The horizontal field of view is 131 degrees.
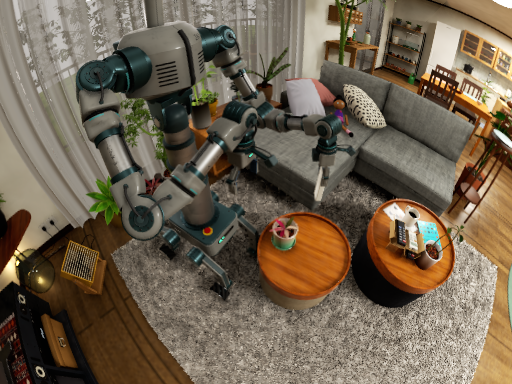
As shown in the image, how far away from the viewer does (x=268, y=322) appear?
1070 mm

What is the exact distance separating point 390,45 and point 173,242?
6.87 m

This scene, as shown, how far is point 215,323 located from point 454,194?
2293 mm

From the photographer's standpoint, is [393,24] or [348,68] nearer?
[348,68]

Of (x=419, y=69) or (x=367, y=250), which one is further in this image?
(x=419, y=69)

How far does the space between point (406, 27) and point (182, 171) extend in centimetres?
653.5

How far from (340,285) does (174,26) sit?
143.8 centimetres

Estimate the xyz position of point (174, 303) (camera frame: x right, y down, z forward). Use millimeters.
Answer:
(-478, 653, 1137)

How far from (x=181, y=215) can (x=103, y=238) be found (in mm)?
926

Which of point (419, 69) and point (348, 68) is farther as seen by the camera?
point (419, 69)

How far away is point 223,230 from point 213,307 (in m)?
0.49

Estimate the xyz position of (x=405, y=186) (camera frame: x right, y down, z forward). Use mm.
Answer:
(1088, -40, 1374)

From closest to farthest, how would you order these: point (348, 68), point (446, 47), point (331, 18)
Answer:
point (348, 68)
point (331, 18)
point (446, 47)

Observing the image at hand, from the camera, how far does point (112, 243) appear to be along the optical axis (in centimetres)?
141.0

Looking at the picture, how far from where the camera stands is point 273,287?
94.6 centimetres

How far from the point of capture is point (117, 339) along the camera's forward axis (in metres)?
0.94

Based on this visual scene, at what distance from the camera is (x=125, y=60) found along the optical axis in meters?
0.40

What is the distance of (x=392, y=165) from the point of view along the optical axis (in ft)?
4.48

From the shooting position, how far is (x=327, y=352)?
931 mm

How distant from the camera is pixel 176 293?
1176mm

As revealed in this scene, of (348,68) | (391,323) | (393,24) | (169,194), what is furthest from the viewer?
(393,24)

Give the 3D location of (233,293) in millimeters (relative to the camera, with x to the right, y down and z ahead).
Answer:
(-130, 585, 1193)

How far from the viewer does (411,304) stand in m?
1.05
